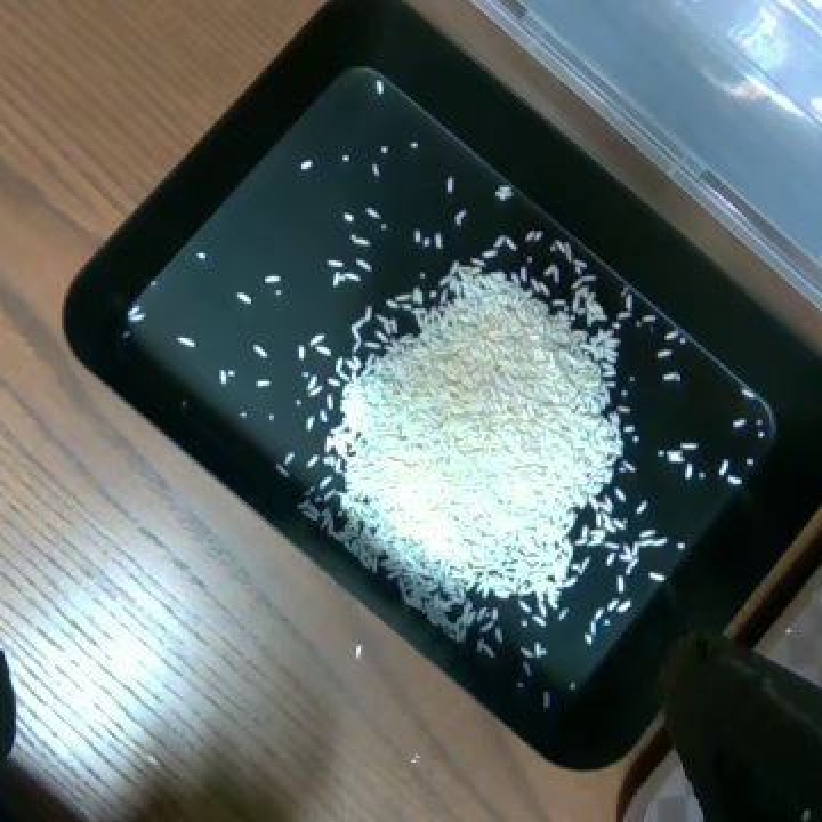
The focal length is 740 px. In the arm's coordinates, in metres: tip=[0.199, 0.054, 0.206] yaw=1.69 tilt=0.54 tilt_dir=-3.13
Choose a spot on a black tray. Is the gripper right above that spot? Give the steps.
Black tray: pixel (240, 220)
Spot straight below the gripper: (297, 534)
Gap right in the picture ≈ -0.026 m
Gap up in the picture ≈ 0.132 m
Picture right, in the arm's axes = (cos(yaw), sin(yaw)) = (cos(1.69), sin(1.69)) = (-0.119, 0.993)
Picture up, in the arm's axes = (-sin(yaw), cos(yaw)) = (-0.993, -0.119)
Move = gap right × picture right + gap up × picture up = -0.026 × (-0.119, 0.993) + 0.132 × (-0.993, -0.119) = (-0.128, -0.042) m
New position = tip + move = (0.199, 0.054) + (-0.128, -0.042) = (0.071, 0.012) m
Length of the move = √((-0.128)² + (-0.042)²) = 0.135 m
Lined up (within 0.02 m)? 0.135 ≥ 0.02, so no
